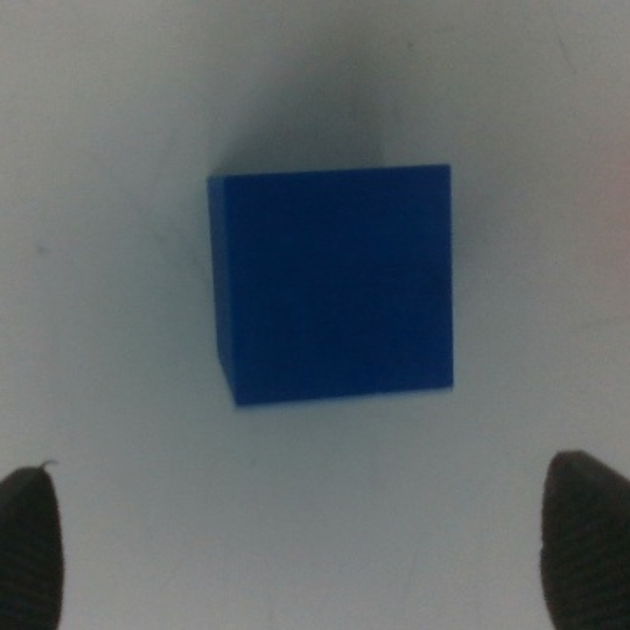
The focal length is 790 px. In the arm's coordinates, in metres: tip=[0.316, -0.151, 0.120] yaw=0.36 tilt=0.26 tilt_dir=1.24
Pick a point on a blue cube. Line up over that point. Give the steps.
Blue cube: pixel (331, 238)
Going straight down, the gripper lands at: (254, 401)
Offset right in the picture ≈ 0.019 m
Offset up in the picture ≈ 0.034 m
Picture right, in the arm's axes = (cos(yaw), sin(yaw)) = (cos(0.36), sin(0.36)) = (0.936, 0.352)
Picture up, in the arm's axes = (-sin(yaw), cos(yaw)) = (-0.352, 0.936)
Move = offset right × picture right + offset up × picture up = 0.019 × (0.936, 0.352) + 0.034 × (-0.352, 0.936) = (0.006, 0.039) m
Target = tip + move = (0.316, -0.151) + (0.006, 0.039) = (0.322, -0.112) m
Distance to move = √(0.006² + 0.039²) = 0.039 m
Lined up before moving (within 0.02 m)? 0.039 ≥ 0.02, so no
